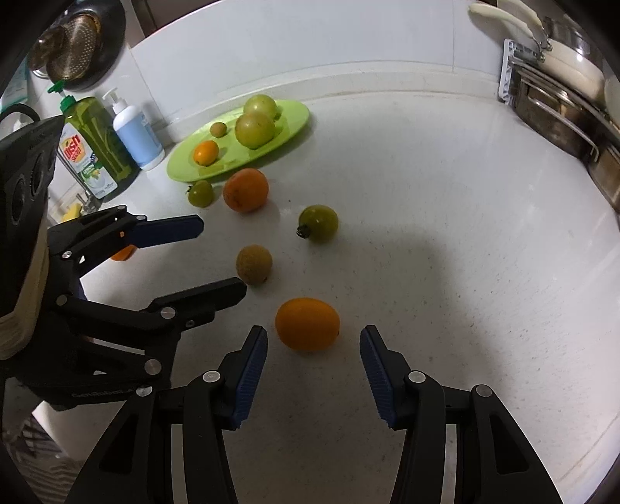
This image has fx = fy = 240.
Please compute the straight-line distance between the pump bottle at (x=135, y=132) and the small oval orange fruit at (x=308, y=323). Answer in cm. Leave out the unit. -> 42.6
Need the closer of the small oval orange fruit at (x=308, y=323) and the pump bottle at (x=135, y=132) to the camera. -> small oval orange fruit
Given the surface at (x=398, y=184) and the surface at (x=212, y=198), return the one closer to the camera. -> surface at (x=398, y=184)
